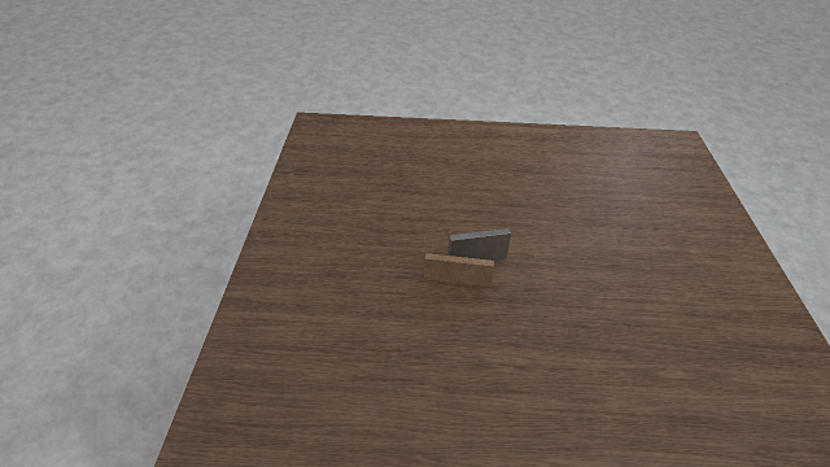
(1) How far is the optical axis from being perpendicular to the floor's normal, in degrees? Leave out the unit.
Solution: 41
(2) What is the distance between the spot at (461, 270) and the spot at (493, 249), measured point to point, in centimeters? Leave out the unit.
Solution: 10
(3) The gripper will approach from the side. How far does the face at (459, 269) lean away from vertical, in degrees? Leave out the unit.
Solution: 2
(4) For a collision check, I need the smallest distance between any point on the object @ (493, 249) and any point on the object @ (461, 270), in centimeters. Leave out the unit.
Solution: 3
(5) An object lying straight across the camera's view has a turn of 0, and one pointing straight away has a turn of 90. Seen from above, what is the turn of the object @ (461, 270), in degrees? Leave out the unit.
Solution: 7
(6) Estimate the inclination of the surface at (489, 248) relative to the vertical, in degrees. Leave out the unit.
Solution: 0
